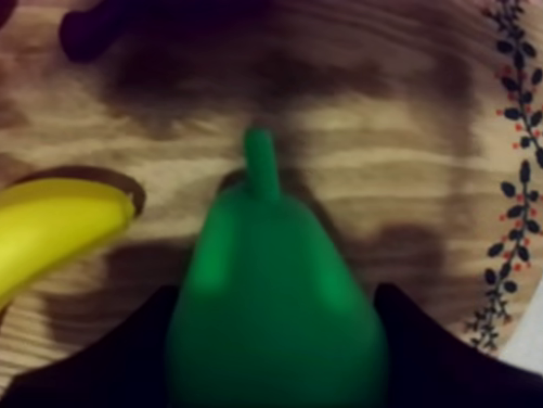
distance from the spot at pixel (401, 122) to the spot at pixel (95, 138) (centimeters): 9.6
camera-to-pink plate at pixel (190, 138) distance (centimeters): pink plate not visible
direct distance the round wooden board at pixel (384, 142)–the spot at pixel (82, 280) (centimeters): 10.8
